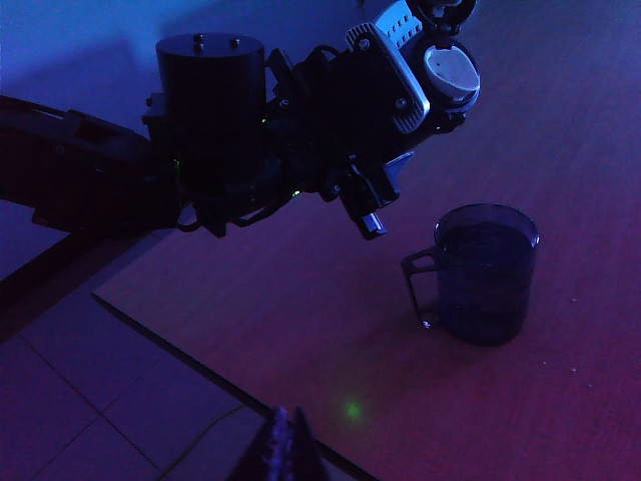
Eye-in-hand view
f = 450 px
What depth does the camera see the cup located at column 486, row 273 at? Give it in millimeters.
It's 339 millimetres away.
How far away from the viewer does pixel column 161, row 428 sit? Give it in millimeters.
Estimated at 1289 millimetres.
Give the 3D distance separating the cup located at column 486, row 273 and pixel column 214, row 145. Give it in millimeters.
My estimate is 213 millimetres.
What's the straight distance from pixel column 415, row 434 over to pixel column 514, row 315? Give it in millimeters.
Around 125 millimetres, point to point.
pixel column 415, row 434 further from lens than pixel column 75, row 413
Nope.
which one is more distant pixel column 514, row 315 or pixel column 536, row 268
I think pixel column 536, row 268.
What depth would a depth sensor at the camera report for pixel column 540, row 213? Give it in millimeters.
509 millimetres, roughly.
what depth is pixel column 214, row 145 at
Give it in millimeters.
The depth is 285 millimetres.
